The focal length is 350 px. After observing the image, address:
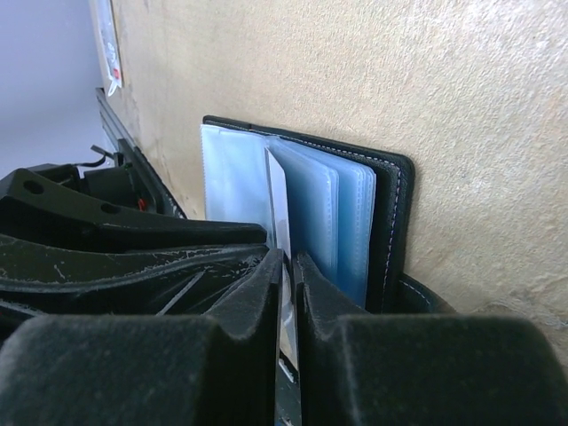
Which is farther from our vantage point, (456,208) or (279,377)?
(279,377)

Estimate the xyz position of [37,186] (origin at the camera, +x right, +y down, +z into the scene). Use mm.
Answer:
(-116, -14, 159)

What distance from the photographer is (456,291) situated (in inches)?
4.21

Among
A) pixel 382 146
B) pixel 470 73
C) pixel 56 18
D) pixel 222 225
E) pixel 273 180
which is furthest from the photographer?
pixel 56 18

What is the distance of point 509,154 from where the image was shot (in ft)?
0.28

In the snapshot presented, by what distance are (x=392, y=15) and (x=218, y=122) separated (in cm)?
13.9

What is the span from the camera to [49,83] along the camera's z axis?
1.952ft

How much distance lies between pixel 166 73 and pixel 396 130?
0.25 m

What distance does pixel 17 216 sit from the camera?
0.15 m

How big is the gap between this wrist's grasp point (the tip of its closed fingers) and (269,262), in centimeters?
2.7

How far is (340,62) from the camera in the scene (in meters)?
0.13

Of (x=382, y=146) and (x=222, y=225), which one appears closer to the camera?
(x=382, y=146)

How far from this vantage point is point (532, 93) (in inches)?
3.08

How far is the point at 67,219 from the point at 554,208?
0.586 ft

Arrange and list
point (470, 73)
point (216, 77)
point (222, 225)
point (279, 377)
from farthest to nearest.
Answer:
point (279, 377), point (216, 77), point (222, 225), point (470, 73)

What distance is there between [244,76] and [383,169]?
10.7 cm

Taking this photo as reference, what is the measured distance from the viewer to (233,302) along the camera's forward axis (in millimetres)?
88

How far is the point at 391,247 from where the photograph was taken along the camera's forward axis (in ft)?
0.39

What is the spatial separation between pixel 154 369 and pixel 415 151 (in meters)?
0.10

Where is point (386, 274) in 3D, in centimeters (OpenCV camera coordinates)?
(3.4, 2.0, 12.4)

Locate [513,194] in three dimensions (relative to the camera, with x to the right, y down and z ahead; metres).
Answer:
(0.056, -0.006, 0.087)

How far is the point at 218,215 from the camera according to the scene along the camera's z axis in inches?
8.81

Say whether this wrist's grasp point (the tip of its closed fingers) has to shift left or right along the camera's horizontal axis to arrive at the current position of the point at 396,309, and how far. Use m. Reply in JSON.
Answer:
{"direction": "right", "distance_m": 0.040}

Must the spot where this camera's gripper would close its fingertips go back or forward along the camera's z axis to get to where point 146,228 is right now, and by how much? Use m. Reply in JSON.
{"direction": "forward", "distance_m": 0.022}

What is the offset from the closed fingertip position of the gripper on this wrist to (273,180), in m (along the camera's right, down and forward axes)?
(-0.006, -0.032, 0.003)

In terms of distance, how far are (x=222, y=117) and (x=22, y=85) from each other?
562 millimetres

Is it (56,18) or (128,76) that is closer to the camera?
(128,76)
